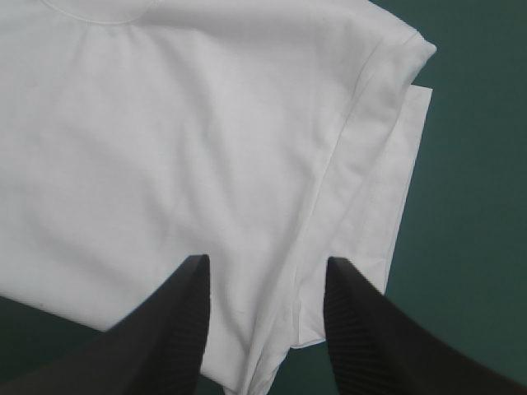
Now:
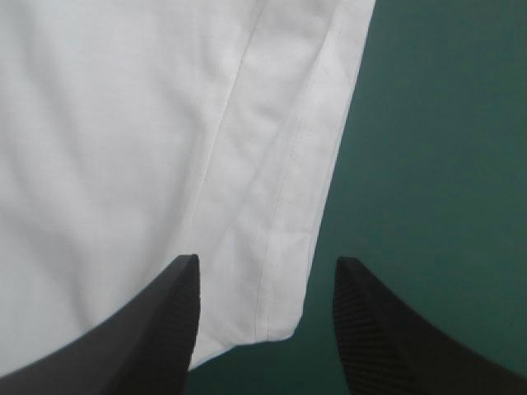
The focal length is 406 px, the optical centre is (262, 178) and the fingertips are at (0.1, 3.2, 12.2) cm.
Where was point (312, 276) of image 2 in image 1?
[387, 293]
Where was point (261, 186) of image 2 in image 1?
[349, 222]
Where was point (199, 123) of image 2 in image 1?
[310, 175]
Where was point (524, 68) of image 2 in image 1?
out of view
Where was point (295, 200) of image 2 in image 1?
[374, 233]
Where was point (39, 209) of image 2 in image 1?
[203, 226]
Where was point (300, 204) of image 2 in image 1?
[377, 237]
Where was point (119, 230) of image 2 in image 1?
[254, 244]
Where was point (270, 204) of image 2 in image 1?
[355, 235]
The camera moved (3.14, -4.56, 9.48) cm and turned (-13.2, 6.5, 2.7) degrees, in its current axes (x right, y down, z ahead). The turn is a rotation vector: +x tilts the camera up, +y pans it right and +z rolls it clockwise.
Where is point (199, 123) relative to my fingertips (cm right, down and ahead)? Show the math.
Same point in image 1: (310, 175)
Lens distortion: small
Without the rotation = (310, 175) rotated by (13.2, -6.5, -2.7) degrees = (262, 79)
Parallax in x = 262 - 199 = 63 px
Pixels from centre = 262 - 262 = 0 px
Depth = (focal length * move right - pixels from centre * move ahead) / parallax = (406 * 3.14 - 0 * 9.48) / 63 = (1274.84 - 0) / 63 = 1274.84 / 63 = 20.2 cm
Right of the camera = (x - centre x) * depth / focal length = (199 - 262) * 20.2 / 406 = -3.1 cm
Down from the camera = (y - centre y) * depth / focal length = (123 - 178) * 20.2 / 406 = -2.7 cm
Offset = (right, down, depth) - fingertips = (-3.1, -2.7, 20.2) - (0.1, 3.2, 12.2) = (-3.2, -5.9, 8.0) cm
Between the fingers? no
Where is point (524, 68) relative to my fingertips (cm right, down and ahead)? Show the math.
Same point in image 1: out of view, so can't triangulate
Estimated depth ≈ 21.5 cm
Right of the camera ≈ 13.7 cm
Down from the camera ≈ -5.8 cm
Offset = (right, down, depth) - fingertips = (13.7, -5.8, 21.5) - (0.1, 3.2, 12.2) = (13.6, -9.0, 9.3) cm
Between the fingers? no
